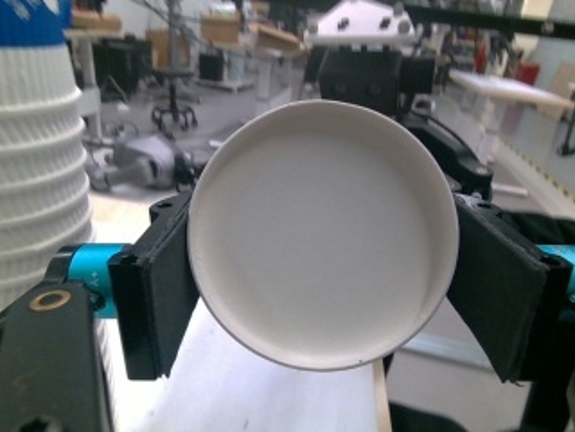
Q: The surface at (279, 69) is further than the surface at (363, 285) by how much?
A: 107.0 inches
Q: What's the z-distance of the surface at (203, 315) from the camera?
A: 17.2 inches
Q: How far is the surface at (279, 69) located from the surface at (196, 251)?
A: 114.8 inches
